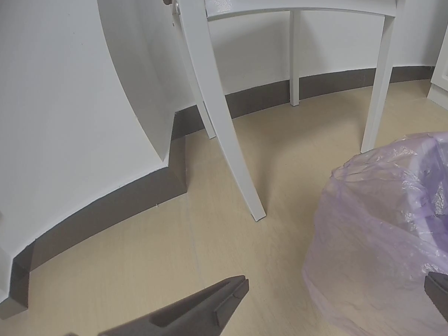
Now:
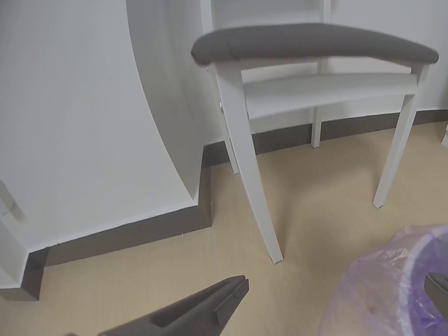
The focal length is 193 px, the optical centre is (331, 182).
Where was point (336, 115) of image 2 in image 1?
[314, 70]
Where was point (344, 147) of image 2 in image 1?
[325, 102]
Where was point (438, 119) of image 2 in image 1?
[422, 76]
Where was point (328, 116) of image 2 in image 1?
[305, 71]
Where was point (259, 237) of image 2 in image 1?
[238, 196]
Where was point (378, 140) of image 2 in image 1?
[361, 95]
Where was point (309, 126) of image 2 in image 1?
[286, 83]
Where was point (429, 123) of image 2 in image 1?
[412, 80]
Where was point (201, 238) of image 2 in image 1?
[177, 206]
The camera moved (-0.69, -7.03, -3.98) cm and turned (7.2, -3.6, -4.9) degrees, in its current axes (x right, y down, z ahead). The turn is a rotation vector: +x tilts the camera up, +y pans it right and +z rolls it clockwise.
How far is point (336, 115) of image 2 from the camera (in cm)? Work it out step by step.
In image 1: (314, 70)
Lens distortion: too large to triangulate
Depth ≈ 77.3 cm
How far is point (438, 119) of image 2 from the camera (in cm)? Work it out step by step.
In image 1: (422, 76)
Lens distortion: too large to triangulate
Depth ≈ 112.4 cm
